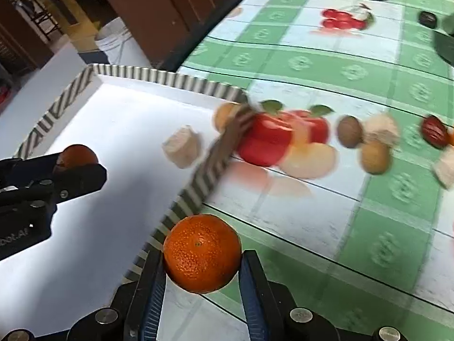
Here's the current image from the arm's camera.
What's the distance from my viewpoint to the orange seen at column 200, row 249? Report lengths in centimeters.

11.0 centimeters

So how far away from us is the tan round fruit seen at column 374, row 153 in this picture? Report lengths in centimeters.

17.3 centimeters

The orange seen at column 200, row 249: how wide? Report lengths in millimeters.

31 millimeters

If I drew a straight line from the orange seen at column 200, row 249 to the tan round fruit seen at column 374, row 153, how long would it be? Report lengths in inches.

5.6 inches

